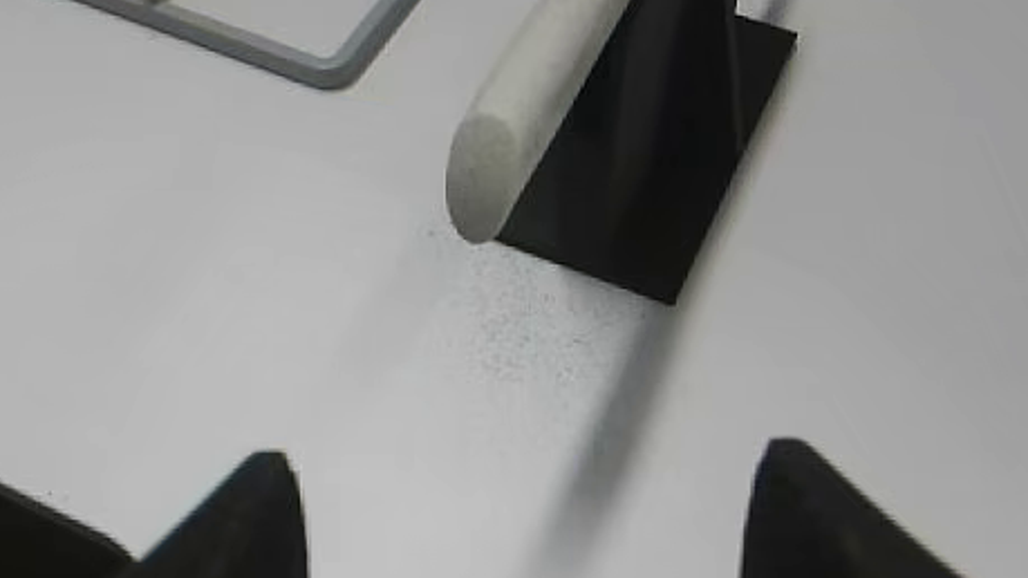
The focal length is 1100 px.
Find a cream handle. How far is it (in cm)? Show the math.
Position in the image: (556, 45)
Edges: (518, 33), (588, 73)
Apparent size = sqrt((588 - 518)**2 + (73 - 33)**2) = 81 px
Actual size ~ 2.2 cm
Distance = focal length * actual size / apparent size = 1100 * 2.2 / 81 = 29.9 cm
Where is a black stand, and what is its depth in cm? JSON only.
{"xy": [684, 126], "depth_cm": 42.8}
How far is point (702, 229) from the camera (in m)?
0.421
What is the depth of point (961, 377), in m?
0.391
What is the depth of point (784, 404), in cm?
38.5
